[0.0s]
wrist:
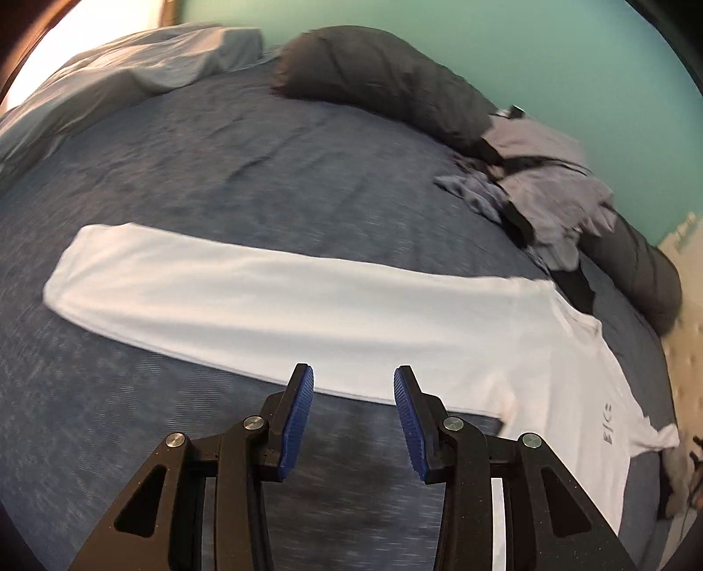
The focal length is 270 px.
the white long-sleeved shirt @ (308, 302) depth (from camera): 217 millimetres
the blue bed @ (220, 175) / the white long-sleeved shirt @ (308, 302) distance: 210 millimetres
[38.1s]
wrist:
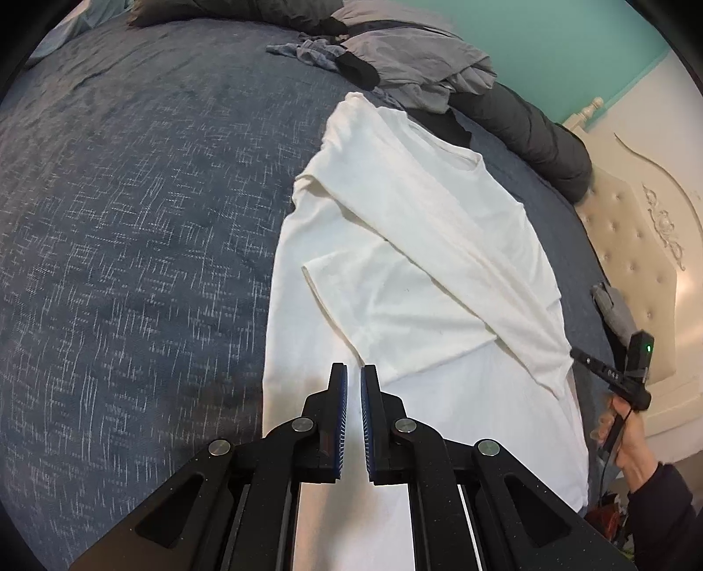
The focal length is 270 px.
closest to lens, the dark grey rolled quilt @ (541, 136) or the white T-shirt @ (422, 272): the white T-shirt
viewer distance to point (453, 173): 368 millimetres
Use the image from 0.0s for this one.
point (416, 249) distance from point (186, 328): 251 millimetres
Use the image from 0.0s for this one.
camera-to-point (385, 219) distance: 323 millimetres
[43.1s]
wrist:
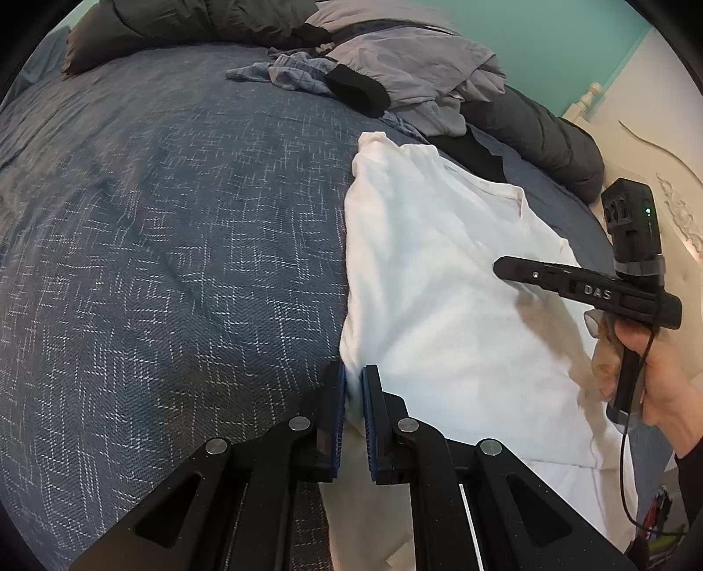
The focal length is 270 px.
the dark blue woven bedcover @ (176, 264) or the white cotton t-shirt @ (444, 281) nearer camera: the dark blue woven bedcover
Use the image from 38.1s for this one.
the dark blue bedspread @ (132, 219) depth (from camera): 132 millimetres
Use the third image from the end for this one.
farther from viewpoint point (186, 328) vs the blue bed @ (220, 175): the blue bed @ (220, 175)
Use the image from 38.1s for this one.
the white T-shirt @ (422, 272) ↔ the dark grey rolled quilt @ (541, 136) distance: 931 millimetres
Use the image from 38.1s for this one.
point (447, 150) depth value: 408 millimetres
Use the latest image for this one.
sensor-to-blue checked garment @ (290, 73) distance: 237 millimetres
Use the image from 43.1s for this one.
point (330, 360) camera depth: 119 millimetres
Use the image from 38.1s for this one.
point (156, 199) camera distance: 146 millimetres
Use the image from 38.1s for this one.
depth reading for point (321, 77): 328 millimetres
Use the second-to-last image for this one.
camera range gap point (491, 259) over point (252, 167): 113 millimetres
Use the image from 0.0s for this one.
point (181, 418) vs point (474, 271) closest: point (181, 418)
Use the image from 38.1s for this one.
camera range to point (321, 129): 263 millimetres
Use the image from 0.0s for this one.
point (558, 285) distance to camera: 416 millimetres
